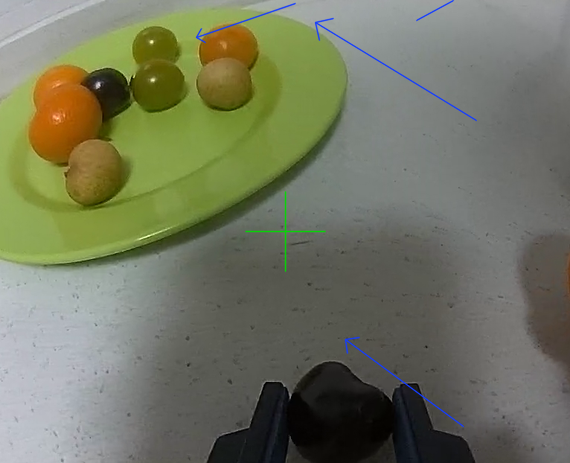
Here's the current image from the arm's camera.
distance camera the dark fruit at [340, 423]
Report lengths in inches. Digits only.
4.0

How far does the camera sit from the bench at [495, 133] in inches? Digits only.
8.1

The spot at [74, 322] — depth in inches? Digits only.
6.2

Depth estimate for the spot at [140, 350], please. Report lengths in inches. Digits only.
5.7

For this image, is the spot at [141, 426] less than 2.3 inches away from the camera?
No.

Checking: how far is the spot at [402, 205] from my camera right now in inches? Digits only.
7.0

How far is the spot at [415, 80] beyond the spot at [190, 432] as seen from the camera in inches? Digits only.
4.6

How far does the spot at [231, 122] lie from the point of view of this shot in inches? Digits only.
8.6

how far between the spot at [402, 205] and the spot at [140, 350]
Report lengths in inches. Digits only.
4.4

